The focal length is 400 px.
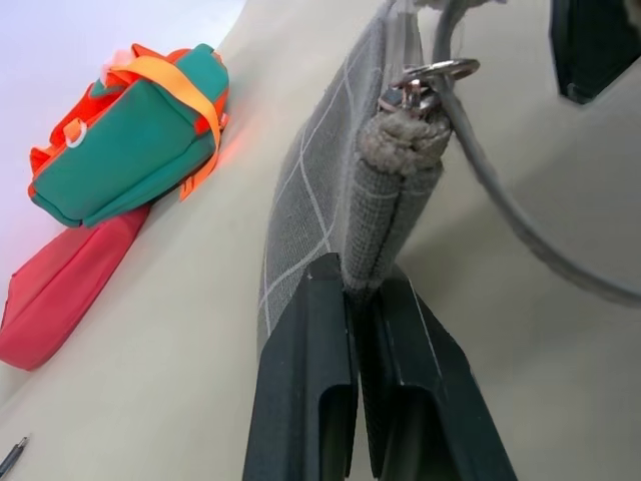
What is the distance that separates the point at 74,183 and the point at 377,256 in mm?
438

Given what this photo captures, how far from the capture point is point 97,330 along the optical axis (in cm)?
36.8

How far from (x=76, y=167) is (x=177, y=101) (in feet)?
0.44

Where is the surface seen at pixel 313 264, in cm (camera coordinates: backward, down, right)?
(-7.8, 0.4, 0.0)

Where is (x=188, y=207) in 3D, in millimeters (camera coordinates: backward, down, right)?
(-381, -33, -122)

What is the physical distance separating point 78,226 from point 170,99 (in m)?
0.21

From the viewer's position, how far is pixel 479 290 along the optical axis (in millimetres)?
127

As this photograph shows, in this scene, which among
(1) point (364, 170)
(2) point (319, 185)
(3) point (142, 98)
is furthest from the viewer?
(3) point (142, 98)

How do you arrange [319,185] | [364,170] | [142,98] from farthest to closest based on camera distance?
[142,98] → [319,185] → [364,170]

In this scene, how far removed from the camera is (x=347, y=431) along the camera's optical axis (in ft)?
0.20

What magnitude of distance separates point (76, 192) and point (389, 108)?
44.3 centimetres

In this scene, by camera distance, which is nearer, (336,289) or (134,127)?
(336,289)

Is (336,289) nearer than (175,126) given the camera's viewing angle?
Yes

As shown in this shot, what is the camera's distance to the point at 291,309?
68mm

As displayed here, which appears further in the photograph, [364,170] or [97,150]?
[97,150]

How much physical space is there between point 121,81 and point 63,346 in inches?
11.13

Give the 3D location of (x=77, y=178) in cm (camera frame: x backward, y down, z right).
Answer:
(-40.6, -6.6, -24.7)

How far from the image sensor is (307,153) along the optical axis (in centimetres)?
14.9

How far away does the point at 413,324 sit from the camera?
0.06 meters

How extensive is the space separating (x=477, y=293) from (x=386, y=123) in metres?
0.09

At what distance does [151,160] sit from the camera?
39.2 cm

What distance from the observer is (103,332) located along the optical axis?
1.166 feet

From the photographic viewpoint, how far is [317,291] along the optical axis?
0.07 meters
